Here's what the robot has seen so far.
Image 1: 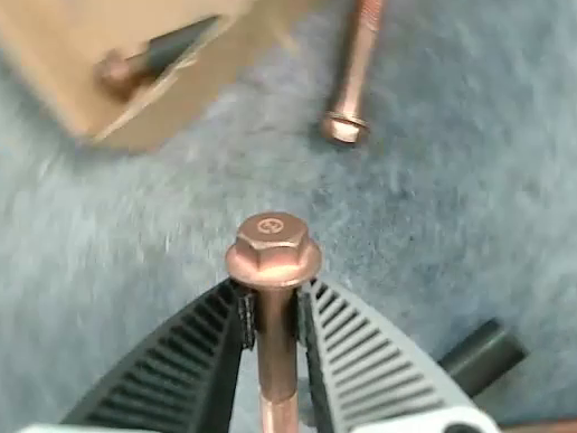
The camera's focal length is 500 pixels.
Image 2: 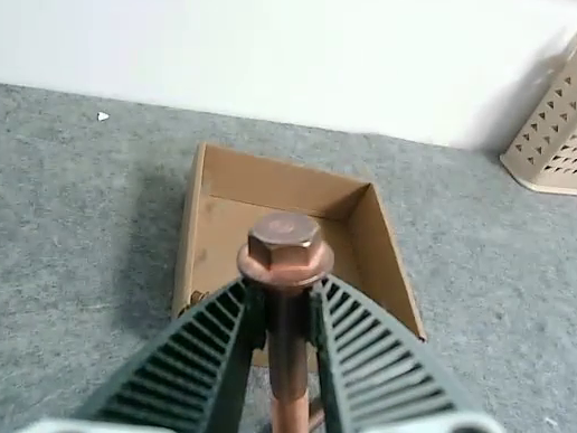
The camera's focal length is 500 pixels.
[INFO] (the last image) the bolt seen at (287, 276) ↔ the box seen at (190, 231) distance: 20.8 cm
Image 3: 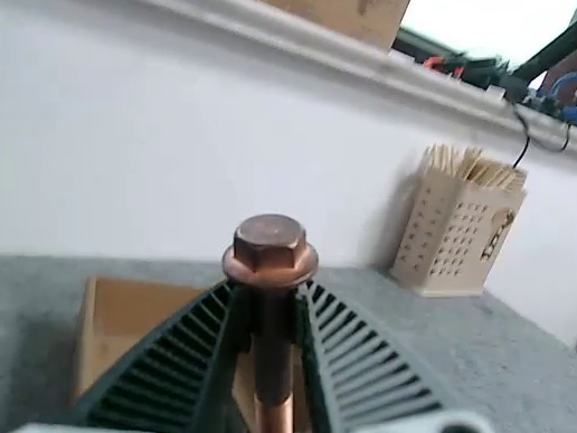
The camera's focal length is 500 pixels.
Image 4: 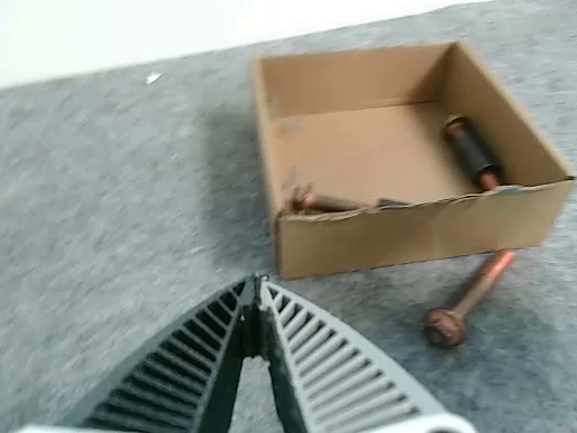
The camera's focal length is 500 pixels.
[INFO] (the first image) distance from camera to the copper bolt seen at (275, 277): 11.6 cm
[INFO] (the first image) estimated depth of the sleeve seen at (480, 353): 18.7 cm
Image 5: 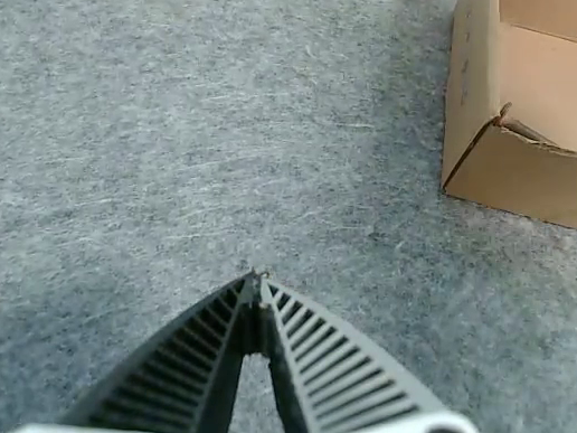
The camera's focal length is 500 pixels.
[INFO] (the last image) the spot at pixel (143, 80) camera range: 25.4 cm
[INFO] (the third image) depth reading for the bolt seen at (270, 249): 11.6 cm
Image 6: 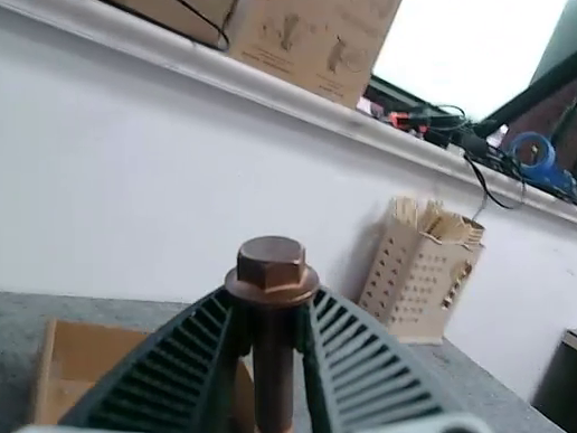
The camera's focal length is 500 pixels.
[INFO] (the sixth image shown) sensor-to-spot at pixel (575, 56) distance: 112.4 cm
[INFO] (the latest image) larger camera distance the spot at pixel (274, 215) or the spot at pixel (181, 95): the spot at pixel (274, 215)
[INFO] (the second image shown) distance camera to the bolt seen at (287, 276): 11.9 cm
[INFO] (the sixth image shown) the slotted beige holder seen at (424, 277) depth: 67.5 cm
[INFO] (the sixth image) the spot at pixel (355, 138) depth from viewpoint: 59.6 cm
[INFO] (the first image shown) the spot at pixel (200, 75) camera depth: 18.8 cm
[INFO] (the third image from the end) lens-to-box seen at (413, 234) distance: 26.0 cm
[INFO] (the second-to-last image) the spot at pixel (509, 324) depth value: 20.8 cm
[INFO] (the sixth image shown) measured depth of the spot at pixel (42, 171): 44.7 cm
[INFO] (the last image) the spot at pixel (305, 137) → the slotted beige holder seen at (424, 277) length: 25.5 cm
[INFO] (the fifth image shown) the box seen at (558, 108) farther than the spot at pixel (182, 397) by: 19.5 cm
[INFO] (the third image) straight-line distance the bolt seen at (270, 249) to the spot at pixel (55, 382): 27.6 cm
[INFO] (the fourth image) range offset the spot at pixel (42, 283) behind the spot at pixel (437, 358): 3.7 cm
